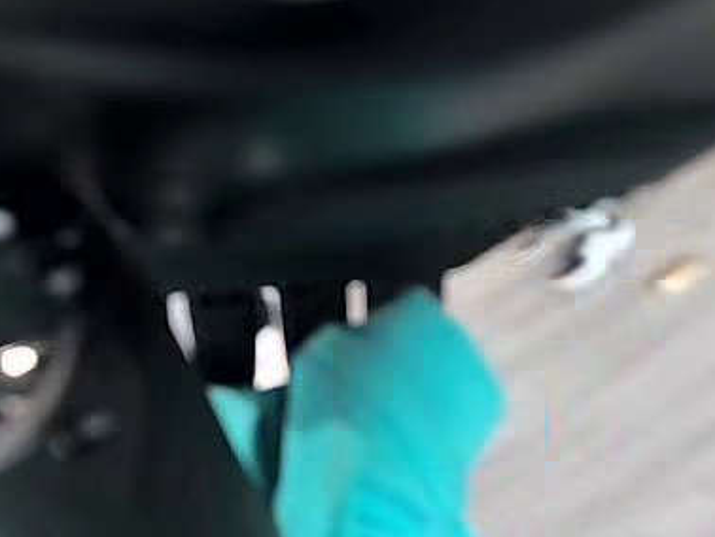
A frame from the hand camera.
The 3D distance between point column 269, row 369 and point column 428, row 534 comes to 2.0 inches.
The camera sees point column 328, row 322 at a depth of 5.0 inches.
Relative to the camera, point column 422, row 407 sits at a depth of 4.3 inches.
The depth of point column 610, row 502 is 37.6 inches.
In this image, the depth of point column 269, row 369 is roughly 5.1 inches.
Point column 428, row 534 is at a depth of 3.9 inches.
Measured from the camera, the farther of point column 288, row 452 and point column 373, row 241 is point column 288, row 452.
